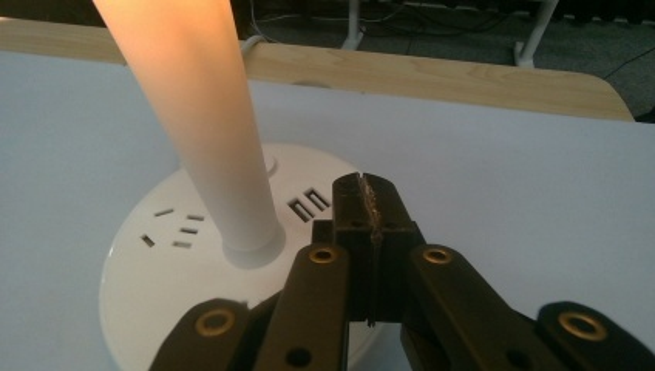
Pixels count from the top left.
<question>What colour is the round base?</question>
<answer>The round base is white.</answer>
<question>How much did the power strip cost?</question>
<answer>I can't tell its price from the photo.</answer>
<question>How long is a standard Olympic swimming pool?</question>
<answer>50 metres.</answer>
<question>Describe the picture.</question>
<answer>A dark gripper with brass-coloured rings at its joints is in front of a round object with socket slots and a glowing upright column, on a covered table.</answer>
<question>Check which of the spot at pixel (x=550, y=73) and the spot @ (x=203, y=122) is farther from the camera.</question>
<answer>the spot at pixel (x=550, y=73)</answer>
